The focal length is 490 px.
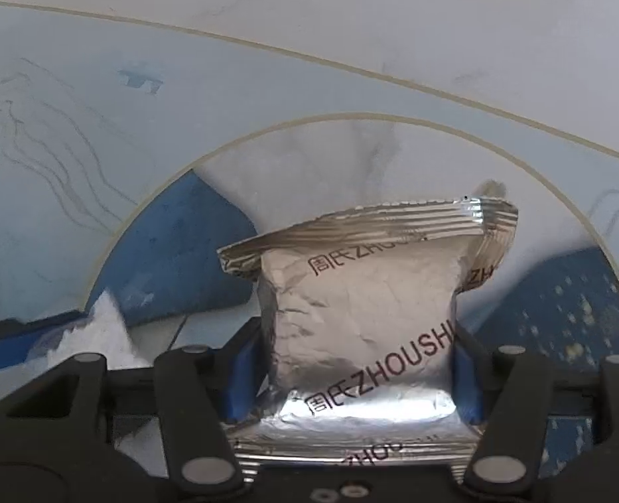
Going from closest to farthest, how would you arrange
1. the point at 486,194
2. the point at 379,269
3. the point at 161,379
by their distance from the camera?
the point at 161,379 < the point at 379,269 < the point at 486,194

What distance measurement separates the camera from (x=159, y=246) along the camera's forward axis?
0.622 feet

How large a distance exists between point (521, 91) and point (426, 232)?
11.0cm

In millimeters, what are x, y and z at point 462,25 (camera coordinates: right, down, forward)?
(72, -108, 209)

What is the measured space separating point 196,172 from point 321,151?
0.053 meters

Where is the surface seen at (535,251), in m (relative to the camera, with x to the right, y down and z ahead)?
(0.080, 0.001, 0.162)

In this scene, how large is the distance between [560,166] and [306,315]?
12.3cm

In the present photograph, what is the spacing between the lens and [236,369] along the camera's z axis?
3.75 inches

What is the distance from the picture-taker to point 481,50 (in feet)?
0.660

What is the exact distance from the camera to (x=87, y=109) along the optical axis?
225 mm

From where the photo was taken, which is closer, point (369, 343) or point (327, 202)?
point (369, 343)

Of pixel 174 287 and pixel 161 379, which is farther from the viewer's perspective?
pixel 174 287

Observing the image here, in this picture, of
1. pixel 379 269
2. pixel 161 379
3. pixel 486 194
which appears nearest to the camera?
pixel 161 379

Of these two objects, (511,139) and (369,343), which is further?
(511,139)

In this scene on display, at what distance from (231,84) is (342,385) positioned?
0.159 m

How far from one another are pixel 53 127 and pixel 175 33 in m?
0.081

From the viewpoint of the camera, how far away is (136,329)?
177mm

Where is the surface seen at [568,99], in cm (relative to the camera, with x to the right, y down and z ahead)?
(11.1, -6.5, 18.4)

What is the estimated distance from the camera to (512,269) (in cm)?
16.2

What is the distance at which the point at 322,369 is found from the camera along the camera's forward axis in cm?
10.9

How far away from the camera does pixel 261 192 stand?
0.628ft

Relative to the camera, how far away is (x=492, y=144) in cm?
18.3

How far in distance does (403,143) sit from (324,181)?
0.117 feet
